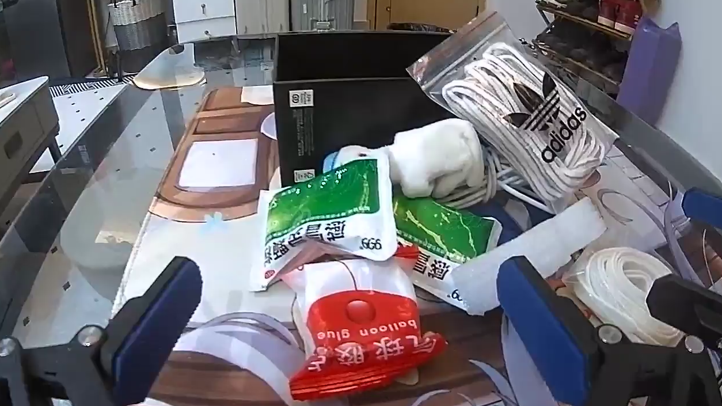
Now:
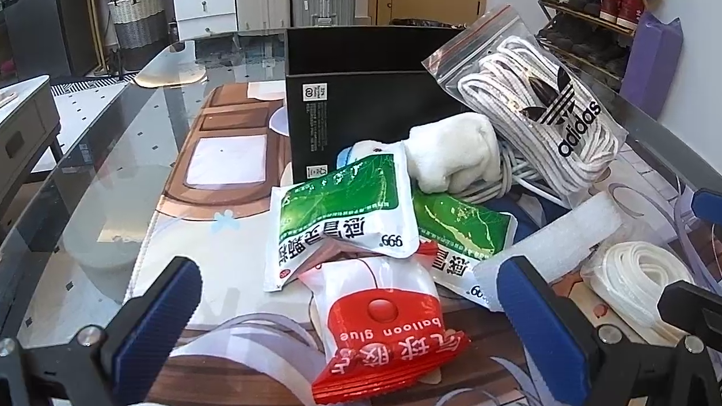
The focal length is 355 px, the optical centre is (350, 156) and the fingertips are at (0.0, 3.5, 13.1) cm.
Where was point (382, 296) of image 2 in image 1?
[361, 297]
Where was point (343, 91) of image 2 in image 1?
[329, 97]
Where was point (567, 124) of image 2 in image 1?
[552, 130]
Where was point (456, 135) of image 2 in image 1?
[439, 141]
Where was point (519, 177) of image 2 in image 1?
[503, 182]
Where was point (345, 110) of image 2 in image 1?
[332, 116]
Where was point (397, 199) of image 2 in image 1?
[378, 203]
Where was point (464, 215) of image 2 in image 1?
[447, 220]
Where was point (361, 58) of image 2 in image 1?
[347, 64]
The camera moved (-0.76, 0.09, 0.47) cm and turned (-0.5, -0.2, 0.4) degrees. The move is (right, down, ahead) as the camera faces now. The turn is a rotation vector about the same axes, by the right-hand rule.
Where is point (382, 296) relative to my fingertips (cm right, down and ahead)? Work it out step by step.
Same point in image 1: (361, 297)
Lens distortion: too large to triangulate
Estimated depth ≈ 12.9 cm
Right of the camera ≈ 1.2 cm
Down from the camera ≈ 5.4 cm
Offset = (right, down, depth) - fingertips = (1.2, 5.4, 12.9) - (0.0, 3.5, 13.1) = (1.2, 1.9, -0.2) cm
If I closed now, would that point be between the fingertips? no
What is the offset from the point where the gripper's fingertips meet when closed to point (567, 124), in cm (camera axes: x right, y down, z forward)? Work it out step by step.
Same point in image 1: (552, 130)
Lens distortion: too large to triangulate
Estimated depth ≈ 16.8 cm
Right of the camera ≈ 11.9 cm
Down from the camera ≈ -1.7 cm
Offset = (right, down, depth) - fingertips = (11.9, -1.7, 16.8) - (0.0, 3.5, 13.1) = (11.9, -5.2, 3.7) cm
If I closed now, would that point be between the fingertips? no
